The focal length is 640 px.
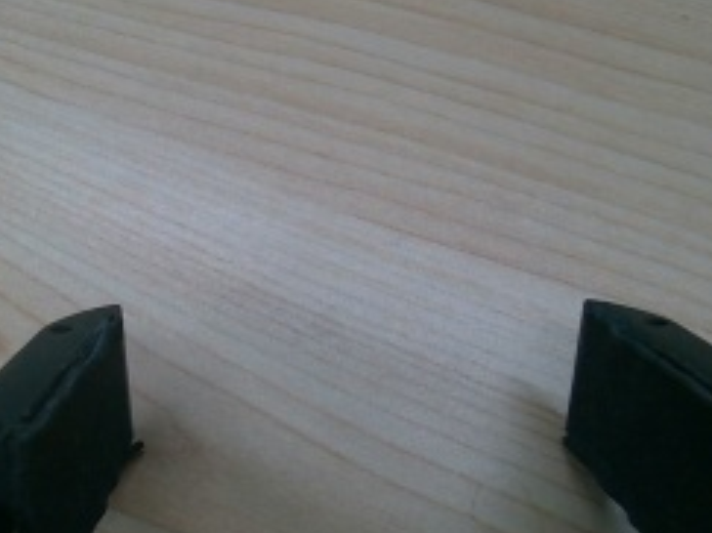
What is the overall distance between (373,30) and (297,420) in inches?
3.95

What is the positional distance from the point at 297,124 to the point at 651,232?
7.6 cm

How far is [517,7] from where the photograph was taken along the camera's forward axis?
0.550 ft

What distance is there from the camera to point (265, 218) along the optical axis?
0.126m

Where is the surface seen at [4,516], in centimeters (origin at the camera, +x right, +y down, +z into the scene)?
(-3.4, 2.4, 5.6)

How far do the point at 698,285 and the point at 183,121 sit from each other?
0.109 meters

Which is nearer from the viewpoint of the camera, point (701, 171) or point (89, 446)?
point (89, 446)

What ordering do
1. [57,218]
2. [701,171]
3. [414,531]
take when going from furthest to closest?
[701,171] → [57,218] → [414,531]

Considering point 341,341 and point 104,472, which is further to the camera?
point 341,341

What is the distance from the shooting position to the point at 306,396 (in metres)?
0.106

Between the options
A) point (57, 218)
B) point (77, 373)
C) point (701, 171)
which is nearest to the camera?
point (77, 373)

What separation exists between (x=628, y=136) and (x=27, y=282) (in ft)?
0.421

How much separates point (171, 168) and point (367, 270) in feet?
0.153

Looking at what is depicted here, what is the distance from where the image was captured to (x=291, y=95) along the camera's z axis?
0.475ft

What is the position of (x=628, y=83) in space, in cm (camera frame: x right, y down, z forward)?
(6.2, -4.2, 15.5)

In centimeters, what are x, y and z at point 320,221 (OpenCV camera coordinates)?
(-0.7, -0.9, 12.7)

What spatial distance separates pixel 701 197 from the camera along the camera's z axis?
13.8 centimetres

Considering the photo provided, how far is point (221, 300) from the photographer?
4.52 inches

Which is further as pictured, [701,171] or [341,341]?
[701,171]

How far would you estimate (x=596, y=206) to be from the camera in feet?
0.441

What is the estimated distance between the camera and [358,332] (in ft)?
0.374

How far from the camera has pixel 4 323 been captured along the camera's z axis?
0.108 metres

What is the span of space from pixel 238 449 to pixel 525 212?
0.074 m
